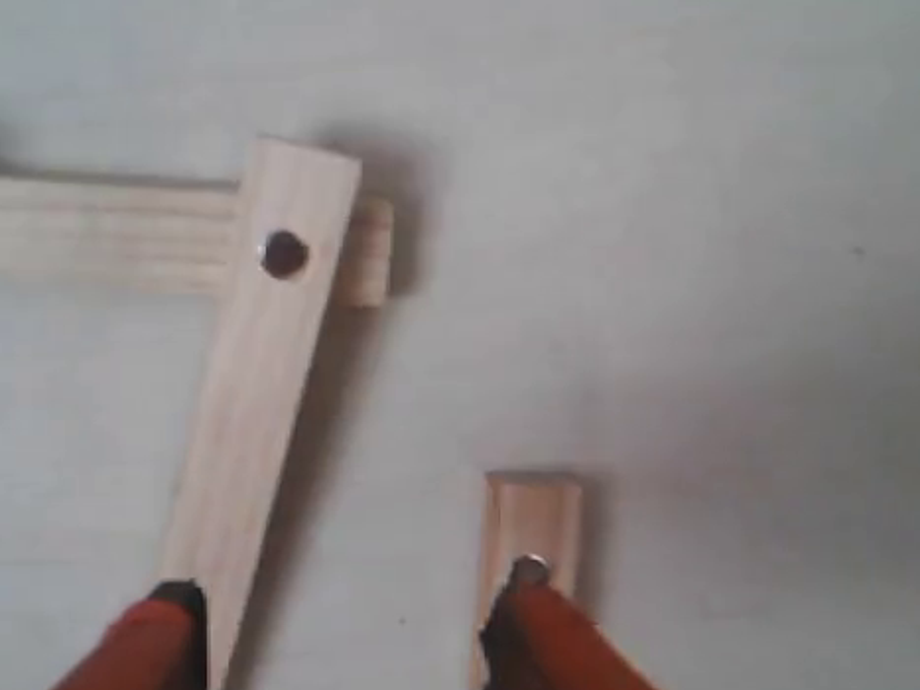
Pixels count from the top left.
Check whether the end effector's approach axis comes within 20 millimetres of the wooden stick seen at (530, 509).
No
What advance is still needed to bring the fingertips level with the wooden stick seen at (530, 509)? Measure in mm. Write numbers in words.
Fifty-three millimetres
